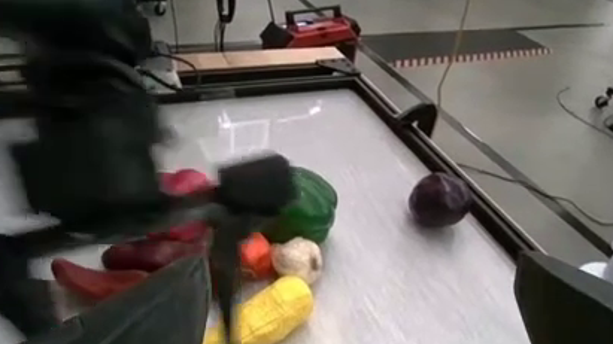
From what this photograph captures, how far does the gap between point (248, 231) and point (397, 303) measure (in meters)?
0.243

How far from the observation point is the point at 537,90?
3.310 m

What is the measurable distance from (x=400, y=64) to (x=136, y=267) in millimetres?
3212

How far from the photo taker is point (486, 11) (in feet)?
15.723

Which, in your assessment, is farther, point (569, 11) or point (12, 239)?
point (569, 11)

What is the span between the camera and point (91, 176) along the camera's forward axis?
0.702 ft

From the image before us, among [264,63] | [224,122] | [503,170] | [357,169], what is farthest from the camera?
[503,170]

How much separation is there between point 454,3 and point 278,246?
4.981m

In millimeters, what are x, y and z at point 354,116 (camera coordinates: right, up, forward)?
(75, 85, 761)

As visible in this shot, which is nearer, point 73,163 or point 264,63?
point 73,163

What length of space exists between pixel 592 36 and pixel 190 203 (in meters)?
5.140

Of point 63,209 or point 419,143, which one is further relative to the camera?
point 419,143

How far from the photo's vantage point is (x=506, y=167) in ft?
7.986

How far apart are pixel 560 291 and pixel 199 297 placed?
0.070 metres

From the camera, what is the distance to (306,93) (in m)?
0.814

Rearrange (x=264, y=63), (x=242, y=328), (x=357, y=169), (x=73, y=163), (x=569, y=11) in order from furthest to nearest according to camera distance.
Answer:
1. (x=569, y=11)
2. (x=264, y=63)
3. (x=357, y=169)
4. (x=242, y=328)
5. (x=73, y=163)

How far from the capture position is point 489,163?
2.461m

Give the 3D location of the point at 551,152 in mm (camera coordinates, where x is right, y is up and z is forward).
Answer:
(1340, 105, 2612)

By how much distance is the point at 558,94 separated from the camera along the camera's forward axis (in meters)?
3.270

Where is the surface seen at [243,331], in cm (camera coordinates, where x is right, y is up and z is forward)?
(-4.9, -12.6, 37.8)

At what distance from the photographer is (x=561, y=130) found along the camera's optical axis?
2840 millimetres

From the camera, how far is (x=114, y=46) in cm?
22.7

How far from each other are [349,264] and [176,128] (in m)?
0.331
